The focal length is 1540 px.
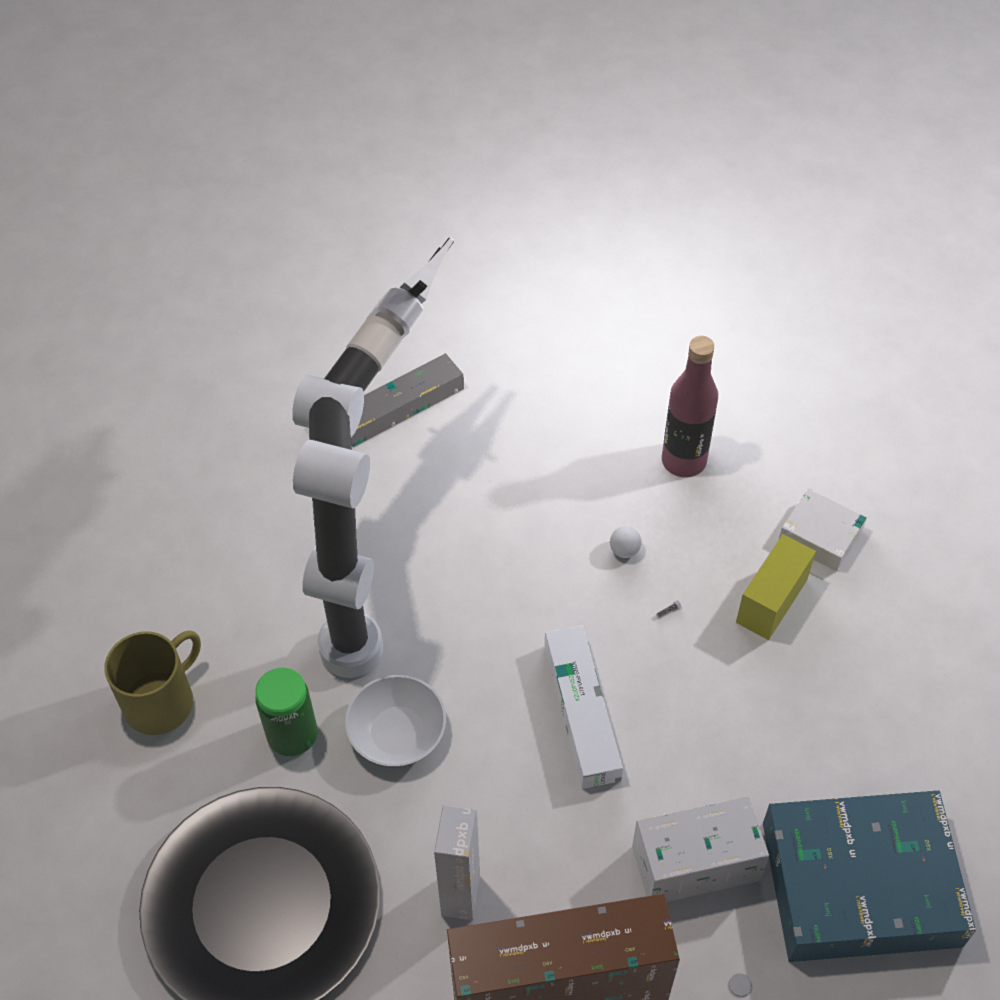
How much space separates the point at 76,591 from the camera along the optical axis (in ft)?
6.274

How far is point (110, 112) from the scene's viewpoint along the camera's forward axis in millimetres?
2404

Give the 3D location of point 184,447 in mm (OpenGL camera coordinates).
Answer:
(-418, 70, -2037)

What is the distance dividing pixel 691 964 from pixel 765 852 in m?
0.145

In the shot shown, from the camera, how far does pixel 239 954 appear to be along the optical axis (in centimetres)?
165.0

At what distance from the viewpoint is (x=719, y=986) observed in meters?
1.631

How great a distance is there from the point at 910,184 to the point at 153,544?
123.1cm

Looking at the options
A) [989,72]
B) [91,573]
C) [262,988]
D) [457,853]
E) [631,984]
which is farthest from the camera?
[989,72]

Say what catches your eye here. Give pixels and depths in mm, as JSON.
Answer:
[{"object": "mug", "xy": [146, 673], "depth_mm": 1837}, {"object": "ball", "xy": [625, 542], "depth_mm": 1904}]

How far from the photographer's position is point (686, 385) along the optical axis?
1.873m

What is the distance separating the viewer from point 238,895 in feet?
5.534

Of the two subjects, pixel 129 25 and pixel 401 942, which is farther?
pixel 129 25

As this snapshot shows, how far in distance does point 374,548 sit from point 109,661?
1.203ft

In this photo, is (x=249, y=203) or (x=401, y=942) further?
(x=249, y=203)

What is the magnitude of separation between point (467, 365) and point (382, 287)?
0.189 m

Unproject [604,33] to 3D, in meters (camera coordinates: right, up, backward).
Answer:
(0.170, 0.759, -2.502)

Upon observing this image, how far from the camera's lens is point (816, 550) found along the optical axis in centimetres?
191.2

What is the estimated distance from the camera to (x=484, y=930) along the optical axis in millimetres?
1371
